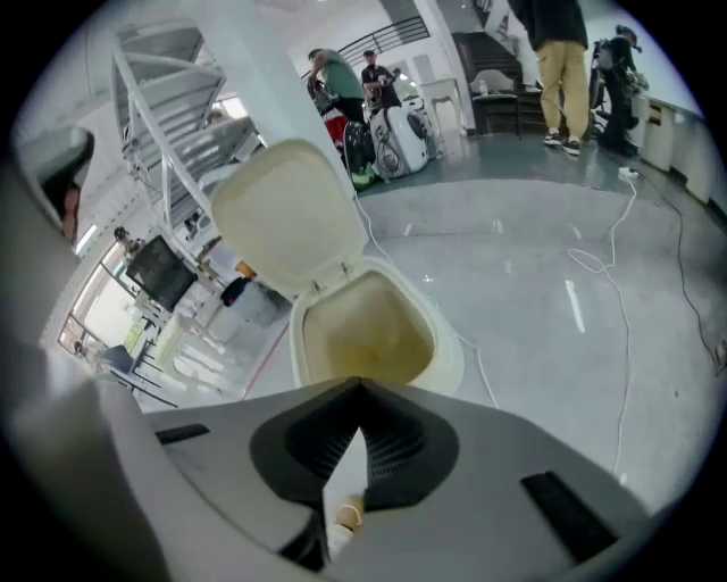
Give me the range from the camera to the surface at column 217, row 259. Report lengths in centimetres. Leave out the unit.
133.8
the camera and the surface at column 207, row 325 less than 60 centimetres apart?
no
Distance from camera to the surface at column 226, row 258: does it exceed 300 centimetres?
no
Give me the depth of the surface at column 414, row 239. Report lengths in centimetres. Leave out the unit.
90.4
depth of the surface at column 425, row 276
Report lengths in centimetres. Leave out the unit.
70.8
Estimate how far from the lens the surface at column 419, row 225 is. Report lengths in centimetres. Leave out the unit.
86.5
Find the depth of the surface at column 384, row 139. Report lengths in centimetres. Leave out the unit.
74.3
